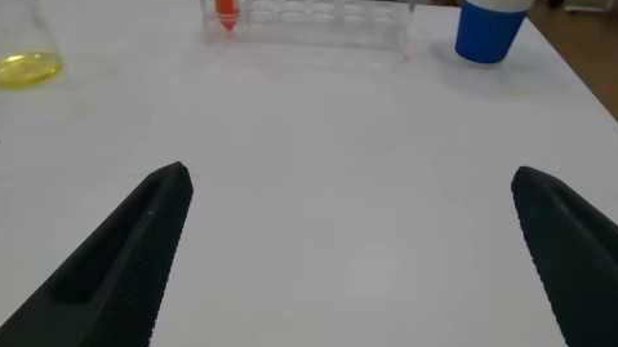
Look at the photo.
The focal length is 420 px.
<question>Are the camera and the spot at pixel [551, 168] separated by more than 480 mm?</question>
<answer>no</answer>
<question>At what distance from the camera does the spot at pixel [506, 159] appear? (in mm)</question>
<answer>363 mm</answer>
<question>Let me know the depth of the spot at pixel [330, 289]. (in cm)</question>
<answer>26.1 cm</answer>
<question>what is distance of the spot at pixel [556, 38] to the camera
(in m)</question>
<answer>2.382 m</answer>
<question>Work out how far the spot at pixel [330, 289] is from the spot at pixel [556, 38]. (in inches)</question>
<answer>105.5 in</answer>
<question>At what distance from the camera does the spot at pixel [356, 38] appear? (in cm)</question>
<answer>52.8 cm</answer>
